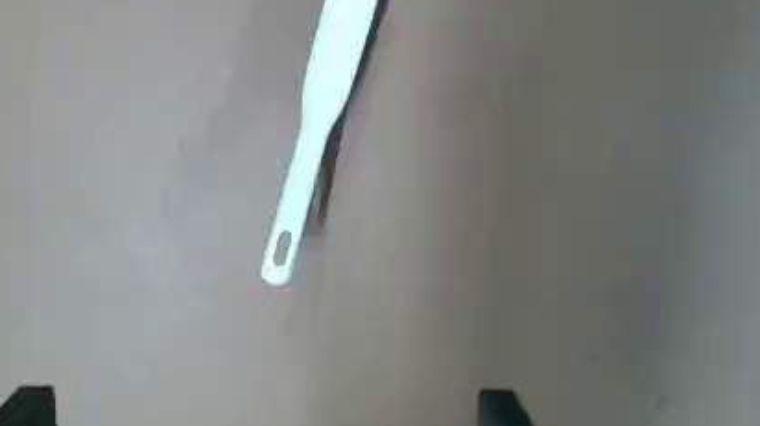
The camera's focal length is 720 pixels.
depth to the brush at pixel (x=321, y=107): 572 millimetres
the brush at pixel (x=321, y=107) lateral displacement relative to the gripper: 11 millimetres to the right
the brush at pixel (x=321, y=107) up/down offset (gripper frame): 46 millimetres up
